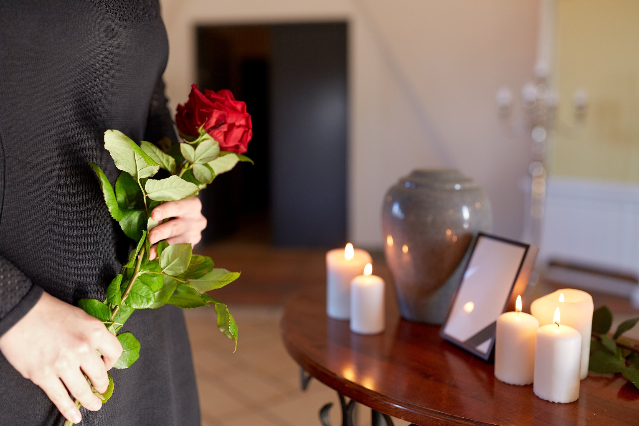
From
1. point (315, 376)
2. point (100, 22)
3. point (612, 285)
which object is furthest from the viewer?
point (612, 285)

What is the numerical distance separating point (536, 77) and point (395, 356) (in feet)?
10.8

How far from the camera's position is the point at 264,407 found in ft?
6.49

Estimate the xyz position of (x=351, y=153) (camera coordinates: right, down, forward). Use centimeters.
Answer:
(30, -56, 475)

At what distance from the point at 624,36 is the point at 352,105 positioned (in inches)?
85.2

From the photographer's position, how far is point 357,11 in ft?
14.9

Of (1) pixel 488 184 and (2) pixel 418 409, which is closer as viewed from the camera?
(2) pixel 418 409

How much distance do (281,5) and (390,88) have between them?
49.0 inches

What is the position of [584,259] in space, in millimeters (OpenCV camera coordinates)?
(1809, 316, 3486)

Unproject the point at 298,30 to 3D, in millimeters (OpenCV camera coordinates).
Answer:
(-192, -1657, 4629)

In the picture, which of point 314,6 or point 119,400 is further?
point 314,6

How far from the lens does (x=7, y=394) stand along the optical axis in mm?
540

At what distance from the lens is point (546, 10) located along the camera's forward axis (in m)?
3.74

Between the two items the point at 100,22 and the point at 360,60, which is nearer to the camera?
the point at 100,22

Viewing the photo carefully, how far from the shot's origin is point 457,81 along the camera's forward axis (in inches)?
167

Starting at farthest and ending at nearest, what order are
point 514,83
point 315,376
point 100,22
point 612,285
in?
point 514,83 > point 612,285 > point 315,376 > point 100,22

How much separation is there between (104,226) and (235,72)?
21.3ft

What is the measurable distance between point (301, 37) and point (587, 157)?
2.59m

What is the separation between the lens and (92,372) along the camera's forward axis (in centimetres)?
51

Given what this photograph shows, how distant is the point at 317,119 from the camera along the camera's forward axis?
473 centimetres

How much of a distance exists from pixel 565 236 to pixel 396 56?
203 centimetres

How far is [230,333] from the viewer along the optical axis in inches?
24.6

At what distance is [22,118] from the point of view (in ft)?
1.81
